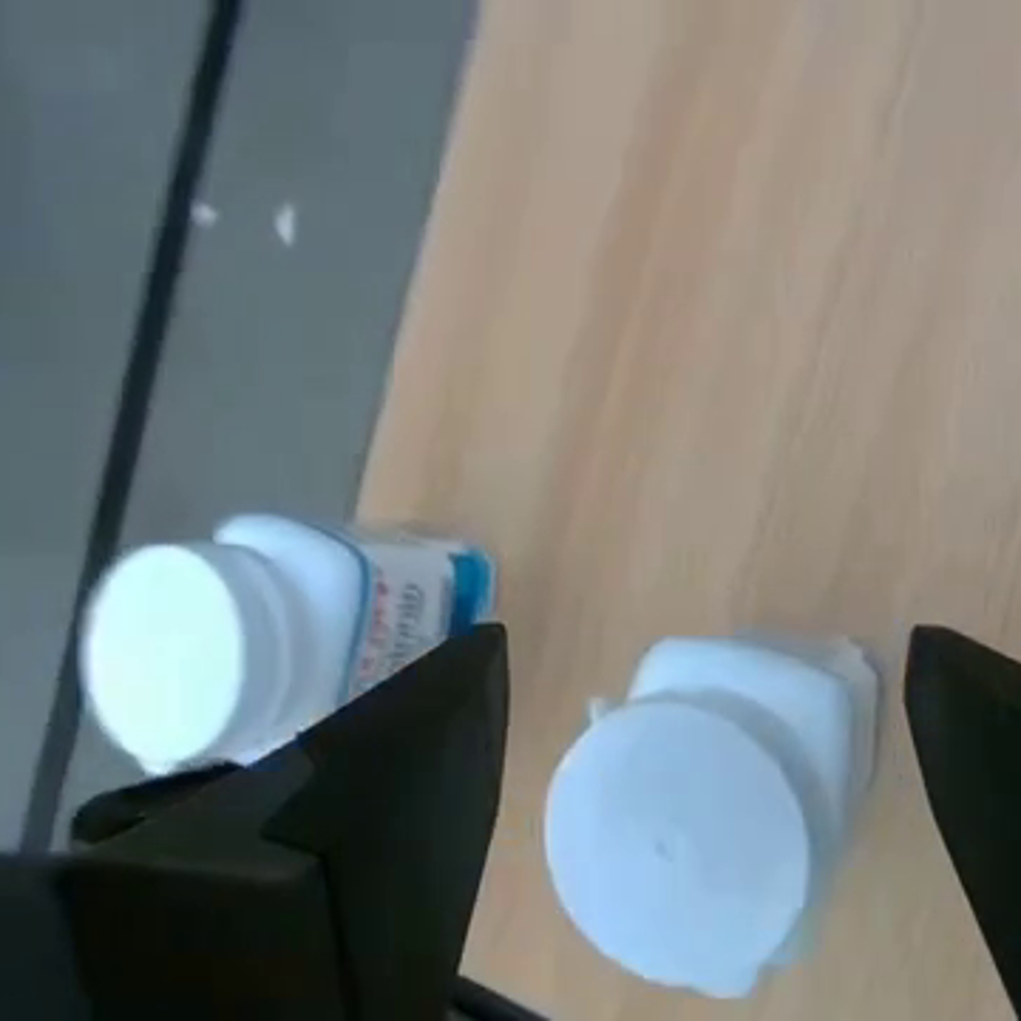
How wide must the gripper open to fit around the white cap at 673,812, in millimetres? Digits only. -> 38
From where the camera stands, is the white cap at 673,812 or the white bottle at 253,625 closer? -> white cap
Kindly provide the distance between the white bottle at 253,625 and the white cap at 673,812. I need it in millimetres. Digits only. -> 82
